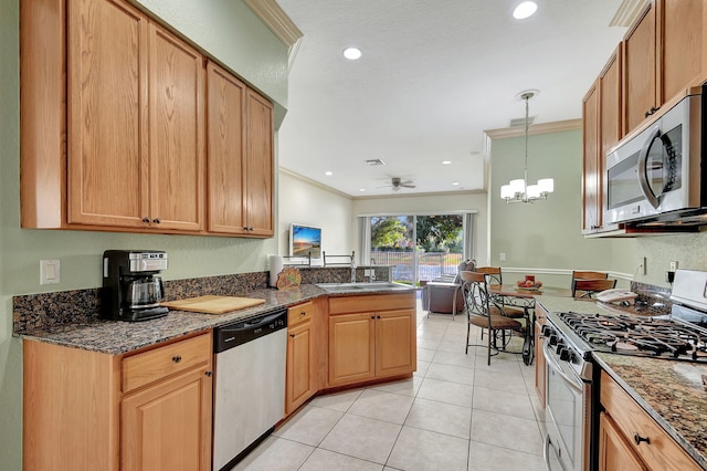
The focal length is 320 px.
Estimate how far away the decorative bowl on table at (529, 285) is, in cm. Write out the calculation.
Edges: (516, 284), (542, 286)
Actual size ≈ 28.0 cm
Apparent size = √((542 − 516)² + (286 − 284)²) = 26 px
Depth = focal length × actual size ÷ apparent size = 320 × 28.0 ÷ 26 = 344.6 cm
